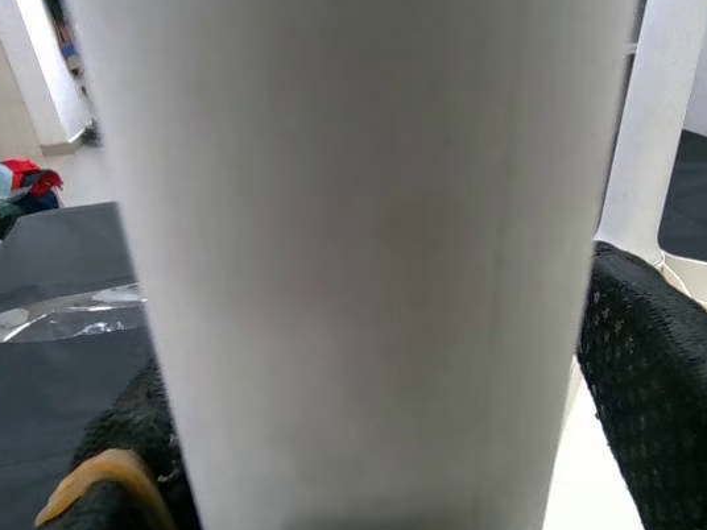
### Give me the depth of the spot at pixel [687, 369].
6.0 cm.

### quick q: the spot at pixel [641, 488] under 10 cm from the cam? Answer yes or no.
Yes.

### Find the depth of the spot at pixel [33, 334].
36.4 cm.

